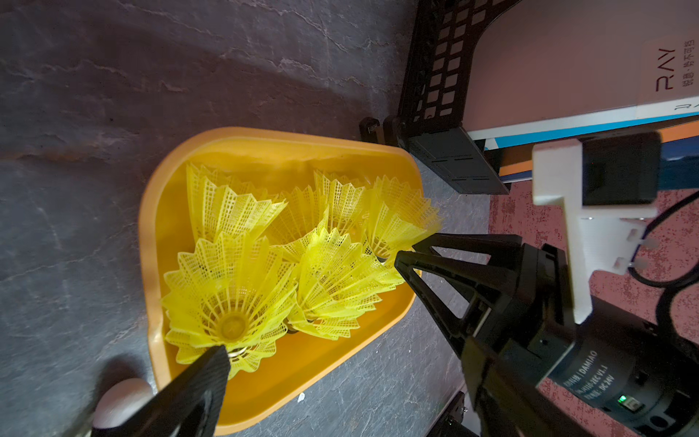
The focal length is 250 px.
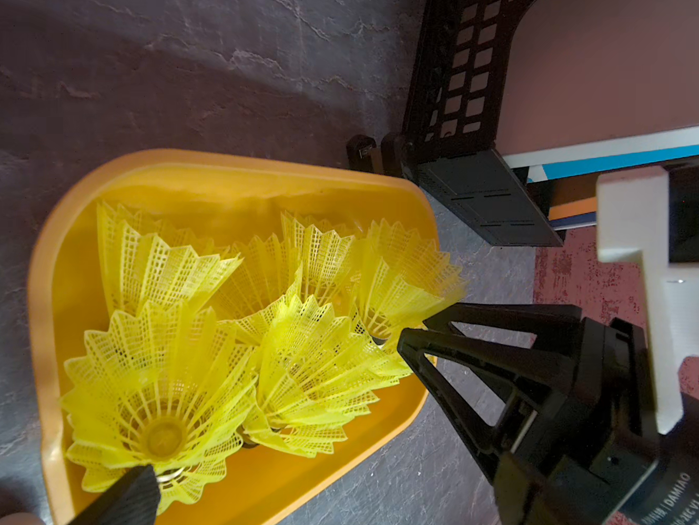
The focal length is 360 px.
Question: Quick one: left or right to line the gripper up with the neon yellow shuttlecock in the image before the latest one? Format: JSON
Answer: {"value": "left"}

